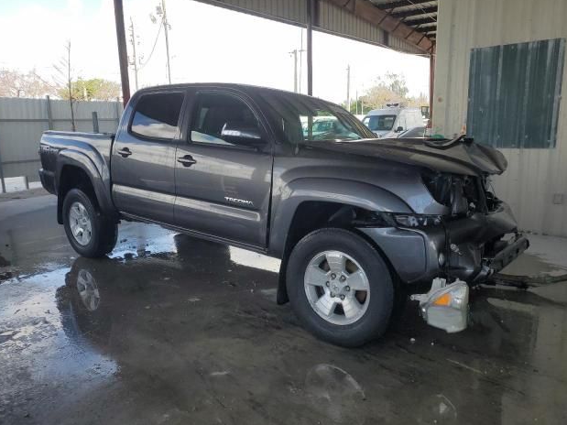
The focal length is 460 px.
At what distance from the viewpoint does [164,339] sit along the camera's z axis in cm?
354

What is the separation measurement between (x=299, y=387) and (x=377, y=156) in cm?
161

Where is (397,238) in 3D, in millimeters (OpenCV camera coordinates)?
(743, 169, 3008)

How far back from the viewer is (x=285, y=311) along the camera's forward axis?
4061 mm

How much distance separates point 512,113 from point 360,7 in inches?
346

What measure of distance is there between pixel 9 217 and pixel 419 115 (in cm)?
1637

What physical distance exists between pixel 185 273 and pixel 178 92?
194 centimetres

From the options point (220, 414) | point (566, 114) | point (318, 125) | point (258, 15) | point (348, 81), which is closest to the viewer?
point (220, 414)

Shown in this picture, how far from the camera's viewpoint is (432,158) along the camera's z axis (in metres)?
3.24

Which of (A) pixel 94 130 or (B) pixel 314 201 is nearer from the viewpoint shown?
(B) pixel 314 201

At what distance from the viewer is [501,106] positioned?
255 inches

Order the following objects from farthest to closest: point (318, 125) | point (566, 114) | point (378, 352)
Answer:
point (566, 114)
point (318, 125)
point (378, 352)

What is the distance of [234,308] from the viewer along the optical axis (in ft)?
13.6

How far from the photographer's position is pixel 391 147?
138 inches

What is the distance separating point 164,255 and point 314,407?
11.8 feet

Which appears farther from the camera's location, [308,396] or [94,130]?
[94,130]

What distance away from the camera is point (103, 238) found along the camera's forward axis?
533cm

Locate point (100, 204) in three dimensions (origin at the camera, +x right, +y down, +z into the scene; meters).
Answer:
(-2.05, -0.09, 5.17)

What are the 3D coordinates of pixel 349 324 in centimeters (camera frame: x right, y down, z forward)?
(47, 80, 331)

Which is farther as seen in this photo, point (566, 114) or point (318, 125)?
point (566, 114)

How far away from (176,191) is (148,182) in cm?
43

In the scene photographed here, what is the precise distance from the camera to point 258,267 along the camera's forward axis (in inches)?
209

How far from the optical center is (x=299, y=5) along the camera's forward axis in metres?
12.5
